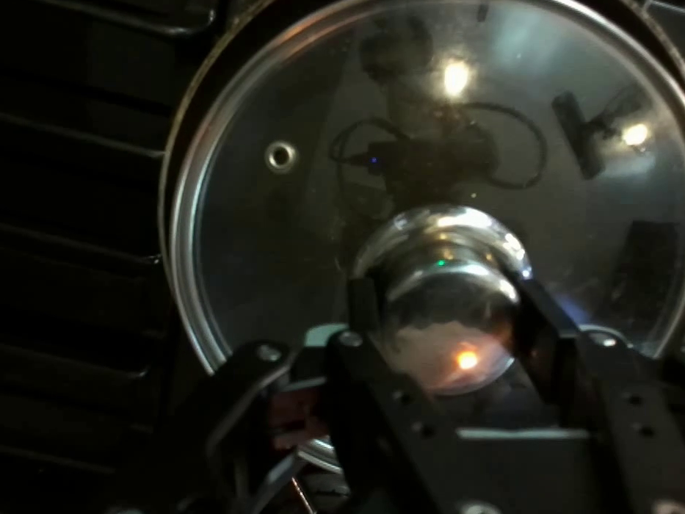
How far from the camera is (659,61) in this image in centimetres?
17.1

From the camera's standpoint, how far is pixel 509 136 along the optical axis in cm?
17.8

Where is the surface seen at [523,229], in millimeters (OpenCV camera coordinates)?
(64, -10, 190)

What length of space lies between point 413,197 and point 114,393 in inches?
8.27

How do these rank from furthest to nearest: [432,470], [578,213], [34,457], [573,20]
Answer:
[34,457], [578,213], [573,20], [432,470]

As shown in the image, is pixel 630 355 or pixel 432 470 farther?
pixel 630 355

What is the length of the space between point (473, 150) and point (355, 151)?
3.9 centimetres

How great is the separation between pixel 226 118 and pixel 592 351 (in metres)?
0.129

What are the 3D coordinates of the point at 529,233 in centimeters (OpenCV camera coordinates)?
(6.6, -0.8, 19.1)

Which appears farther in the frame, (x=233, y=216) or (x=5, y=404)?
(x=5, y=404)

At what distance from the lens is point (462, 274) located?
0.155 meters

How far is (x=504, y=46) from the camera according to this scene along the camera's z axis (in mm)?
167

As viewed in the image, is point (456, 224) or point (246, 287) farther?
point (246, 287)

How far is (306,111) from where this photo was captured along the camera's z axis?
0.177 meters

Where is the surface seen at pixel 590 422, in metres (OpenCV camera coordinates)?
(0.046, 0.031, 0.100)

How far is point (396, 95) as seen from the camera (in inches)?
6.85

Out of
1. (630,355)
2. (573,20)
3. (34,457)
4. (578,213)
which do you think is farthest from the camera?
(34,457)

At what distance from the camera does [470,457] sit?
79 millimetres

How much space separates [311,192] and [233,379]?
0.092 metres

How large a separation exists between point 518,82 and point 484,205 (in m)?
0.041

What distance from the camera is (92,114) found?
0.770 ft

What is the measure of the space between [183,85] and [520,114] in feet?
0.458

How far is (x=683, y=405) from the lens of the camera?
113 mm
